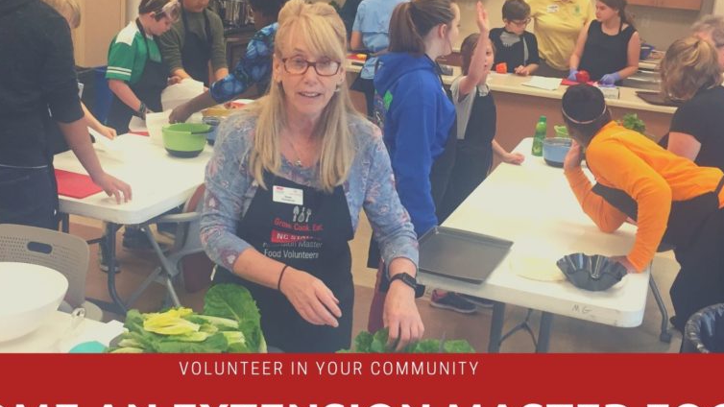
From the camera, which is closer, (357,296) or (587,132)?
(587,132)

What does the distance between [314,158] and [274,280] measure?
11.8 inches

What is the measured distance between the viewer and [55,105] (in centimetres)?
265

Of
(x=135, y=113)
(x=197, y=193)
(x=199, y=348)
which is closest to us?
(x=199, y=348)

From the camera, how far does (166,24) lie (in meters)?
4.10

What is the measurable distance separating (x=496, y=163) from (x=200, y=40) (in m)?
2.62

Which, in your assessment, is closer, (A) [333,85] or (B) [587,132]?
(A) [333,85]

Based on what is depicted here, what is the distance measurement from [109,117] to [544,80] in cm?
320

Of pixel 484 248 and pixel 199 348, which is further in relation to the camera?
pixel 484 248

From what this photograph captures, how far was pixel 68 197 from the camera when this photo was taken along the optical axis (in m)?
2.93

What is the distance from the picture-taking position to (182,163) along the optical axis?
137 inches

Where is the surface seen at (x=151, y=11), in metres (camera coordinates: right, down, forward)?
(-0.95, -0.86, 4.03)

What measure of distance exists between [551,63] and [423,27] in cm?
461

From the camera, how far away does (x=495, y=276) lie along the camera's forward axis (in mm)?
2494

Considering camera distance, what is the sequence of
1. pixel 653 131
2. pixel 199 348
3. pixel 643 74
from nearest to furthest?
pixel 199 348
pixel 653 131
pixel 643 74

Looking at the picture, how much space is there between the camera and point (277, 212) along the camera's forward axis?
2045 mm

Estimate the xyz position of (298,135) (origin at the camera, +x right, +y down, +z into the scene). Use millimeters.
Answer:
(-146, -155, 2052)

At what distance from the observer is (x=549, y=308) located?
2410 mm

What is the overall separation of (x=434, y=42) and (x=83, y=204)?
50.2 inches

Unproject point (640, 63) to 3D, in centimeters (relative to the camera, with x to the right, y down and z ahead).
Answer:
(219, -110, 715)

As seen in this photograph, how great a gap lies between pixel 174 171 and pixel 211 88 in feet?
1.17

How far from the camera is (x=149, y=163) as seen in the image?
3452 millimetres

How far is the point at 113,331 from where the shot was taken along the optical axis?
2023mm
